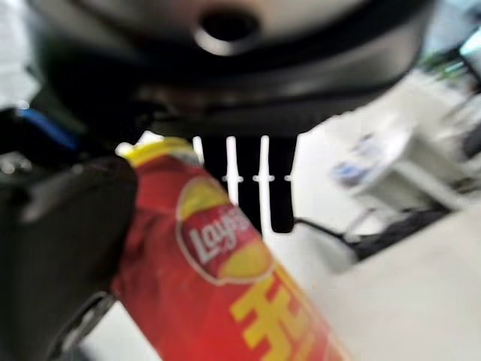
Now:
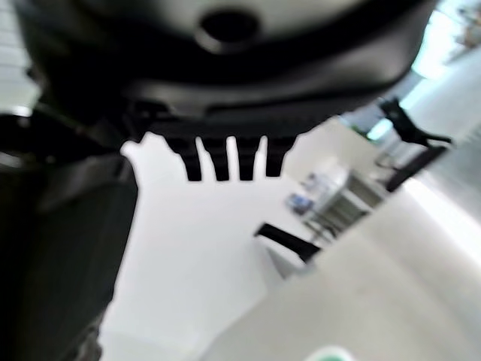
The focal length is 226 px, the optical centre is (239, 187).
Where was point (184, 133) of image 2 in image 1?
on the gripper
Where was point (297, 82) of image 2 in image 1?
on the gripper
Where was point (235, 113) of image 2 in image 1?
on the gripper
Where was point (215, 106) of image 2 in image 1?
on the gripper
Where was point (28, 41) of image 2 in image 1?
on the gripper
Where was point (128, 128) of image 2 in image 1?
on the gripper
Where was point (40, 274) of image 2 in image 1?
on the gripper
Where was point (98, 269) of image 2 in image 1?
on the gripper
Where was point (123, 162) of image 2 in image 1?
on the gripper
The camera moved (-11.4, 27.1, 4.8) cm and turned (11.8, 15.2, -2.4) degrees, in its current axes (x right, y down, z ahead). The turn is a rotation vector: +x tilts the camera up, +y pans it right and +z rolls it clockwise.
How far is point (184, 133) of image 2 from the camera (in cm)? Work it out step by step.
Same point in image 1: it moves with the camera, so can't triangulate
Estimated depth ≈ 7.3 cm
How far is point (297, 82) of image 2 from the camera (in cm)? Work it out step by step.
Same point in image 1: it moves with the camera, so can't triangulate
Estimated depth ≈ 5.7 cm
